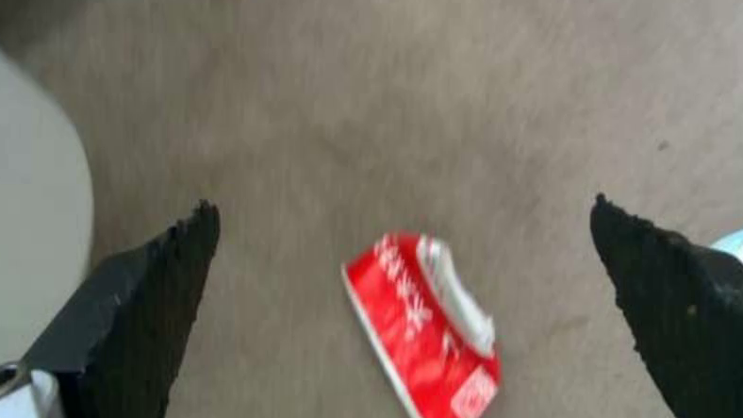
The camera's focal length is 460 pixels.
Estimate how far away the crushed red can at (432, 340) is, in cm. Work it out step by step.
True size ≈ 9.6 cm
Opposite edges: (384, 368), (482, 312)
Apparent size = sqrt((482 - 384)^2 + (368 - 312)^2) = 113 px
Distance = focal length * true size / apparent size = 460 * 9.6 / 113 = 39.1 cm
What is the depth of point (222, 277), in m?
0.46
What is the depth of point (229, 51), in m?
0.56
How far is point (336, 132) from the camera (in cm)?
51.4
